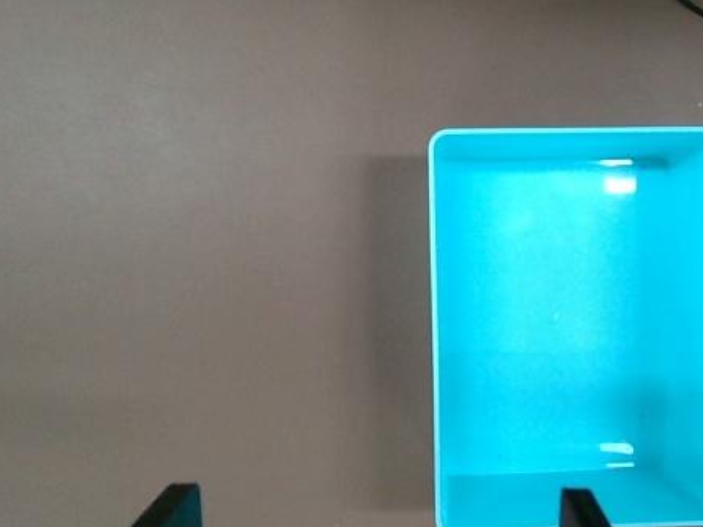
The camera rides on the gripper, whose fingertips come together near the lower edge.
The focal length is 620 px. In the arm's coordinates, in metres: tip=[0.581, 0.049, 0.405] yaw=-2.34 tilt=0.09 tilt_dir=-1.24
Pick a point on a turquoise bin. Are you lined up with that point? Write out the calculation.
Turquoise bin: pixel (583, 244)
Going straight down, the gripper lands at: (394, 326)
Error right in the image ~ 0.177 m
Error up in the image ~ 0.074 m
Image right, in the arm's axes = (cos(yaw), sin(yaw)) = (cos(-2.34), sin(-2.34)) = (-0.696, -0.718)
Image up, in the arm's axes = (-sin(yaw), cos(yaw)) = (0.718, -0.696)
Move = error right * image right + error up * image up = 0.177 * (-0.696, -0.718) + 0.074 * (0.718, -0.696) = (-0.070, -0.179) m
Target = tip + move = (0.581, 0.049) + (-0.070, -0.179) = (0.511, -0.130) m
Length of the move = sqrt((-0.070)**2 + (-0.179)**2) = 0.192 m
Lined up (within 0.02 m)? 0.192 >= 0.02, so no
